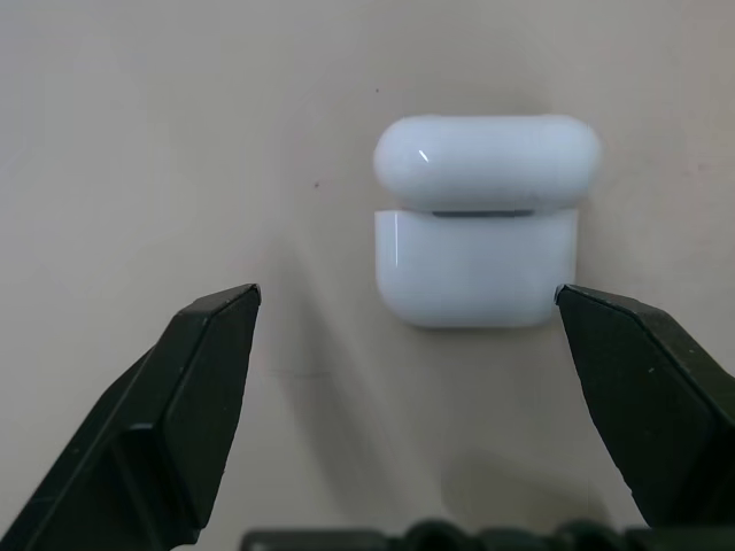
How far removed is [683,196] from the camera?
4.43 inches

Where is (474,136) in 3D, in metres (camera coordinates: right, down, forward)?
(0.022, -0.028, 0.089)

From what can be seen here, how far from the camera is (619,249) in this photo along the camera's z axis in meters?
0.112

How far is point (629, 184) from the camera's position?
112mm

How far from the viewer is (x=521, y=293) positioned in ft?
0.330

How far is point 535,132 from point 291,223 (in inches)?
2.50

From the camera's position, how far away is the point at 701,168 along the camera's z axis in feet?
0.369

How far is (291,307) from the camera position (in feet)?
0.396

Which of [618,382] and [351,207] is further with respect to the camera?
[351,207]

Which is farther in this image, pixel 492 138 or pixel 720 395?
pixel 492 138

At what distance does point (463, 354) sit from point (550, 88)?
0.071 m

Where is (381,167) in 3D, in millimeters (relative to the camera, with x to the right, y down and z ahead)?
(3, -24, 97)

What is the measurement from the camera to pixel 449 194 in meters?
0.092

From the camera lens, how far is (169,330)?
0.072 meters

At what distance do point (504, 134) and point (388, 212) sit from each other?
3.0cm

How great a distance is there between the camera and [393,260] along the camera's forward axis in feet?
0.340

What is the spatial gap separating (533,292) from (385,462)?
6.0cm

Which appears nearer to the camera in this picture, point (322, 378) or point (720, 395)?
point (720, 395)

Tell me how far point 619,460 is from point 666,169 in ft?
0.250

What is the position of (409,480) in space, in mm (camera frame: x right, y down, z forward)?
(12, 55, 121)
